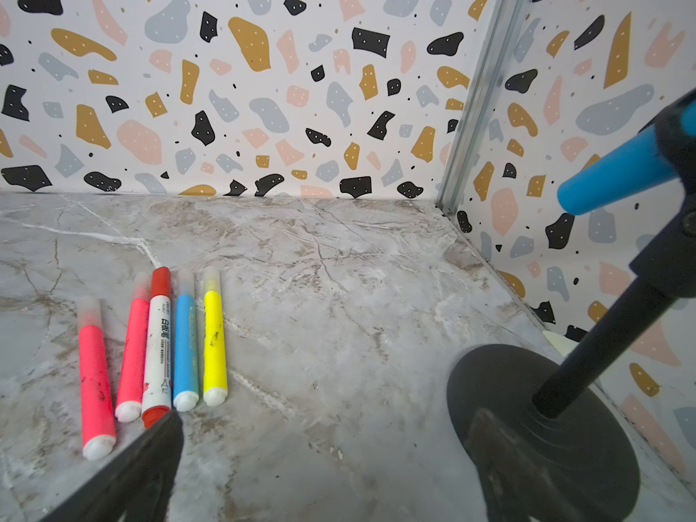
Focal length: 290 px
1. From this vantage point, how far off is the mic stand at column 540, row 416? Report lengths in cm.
20.5 centimeters
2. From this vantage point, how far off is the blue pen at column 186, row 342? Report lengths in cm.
21.4 centimeters
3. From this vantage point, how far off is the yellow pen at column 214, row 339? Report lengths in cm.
22.0 centimeters
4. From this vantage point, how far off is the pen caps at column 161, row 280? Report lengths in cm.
25.8 centimeters
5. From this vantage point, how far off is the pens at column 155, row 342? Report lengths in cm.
20.8 centimeters
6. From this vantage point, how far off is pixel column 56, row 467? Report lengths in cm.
15.6 centimeters
